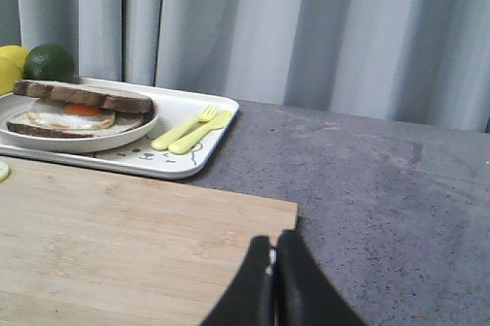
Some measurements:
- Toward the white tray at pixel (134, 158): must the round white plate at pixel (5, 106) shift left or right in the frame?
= right
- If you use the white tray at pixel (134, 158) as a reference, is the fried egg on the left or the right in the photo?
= left
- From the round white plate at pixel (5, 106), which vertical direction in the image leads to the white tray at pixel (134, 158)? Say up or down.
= down
